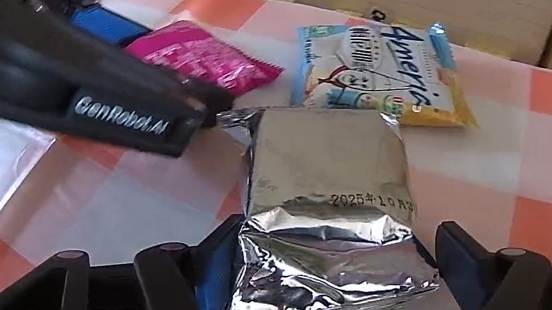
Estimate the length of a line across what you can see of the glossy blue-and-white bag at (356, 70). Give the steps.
True size: about 7.7 cm
Edges: (294, 67), (456, 77)
Size in the image = sqrt((456 - 294)^2 + (77 - 67)^2) = 162 px
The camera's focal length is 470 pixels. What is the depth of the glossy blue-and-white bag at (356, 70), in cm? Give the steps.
Distance = focal length * true size / size in the image = 470 * 7.7 / 162 = 22.3 cm
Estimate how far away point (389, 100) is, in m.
0.198
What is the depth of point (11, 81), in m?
0.089
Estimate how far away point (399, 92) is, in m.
0.202
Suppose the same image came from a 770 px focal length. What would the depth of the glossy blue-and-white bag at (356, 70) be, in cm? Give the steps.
Distance = focal length * true size / size in the image = 770 * 7.7 / 162 = 36.6 cm
